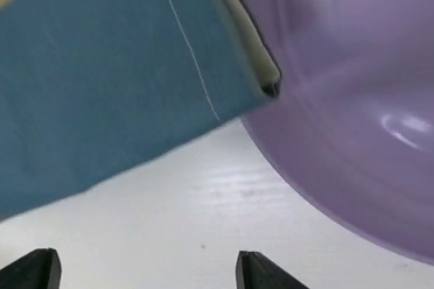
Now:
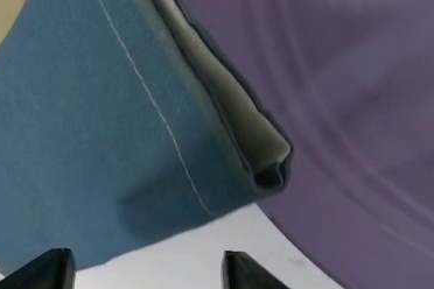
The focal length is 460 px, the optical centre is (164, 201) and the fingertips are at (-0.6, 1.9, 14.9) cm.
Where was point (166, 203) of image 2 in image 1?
[177, 117]
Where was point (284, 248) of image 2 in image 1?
[251, 160]
